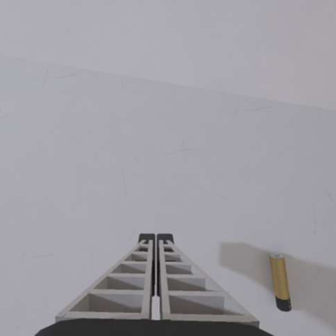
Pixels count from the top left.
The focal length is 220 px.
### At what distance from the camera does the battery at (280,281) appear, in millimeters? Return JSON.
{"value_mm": 177}

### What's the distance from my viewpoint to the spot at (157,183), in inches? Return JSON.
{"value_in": 7.0}

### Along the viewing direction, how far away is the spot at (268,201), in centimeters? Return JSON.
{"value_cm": 18.2}

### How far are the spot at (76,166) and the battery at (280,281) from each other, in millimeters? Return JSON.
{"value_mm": 185}

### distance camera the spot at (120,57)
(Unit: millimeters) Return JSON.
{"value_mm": 169}

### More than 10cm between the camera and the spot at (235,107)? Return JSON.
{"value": true}

